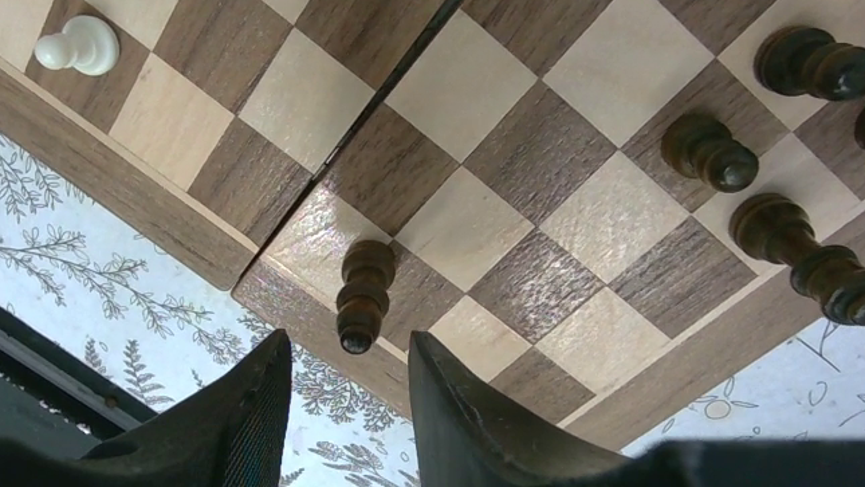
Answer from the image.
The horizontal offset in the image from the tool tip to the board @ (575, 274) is 6.9 centimeters to the right.
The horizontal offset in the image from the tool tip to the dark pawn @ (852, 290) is 10.7 centimeters to the right.
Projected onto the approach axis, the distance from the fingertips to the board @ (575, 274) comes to 3.1 centimeters.
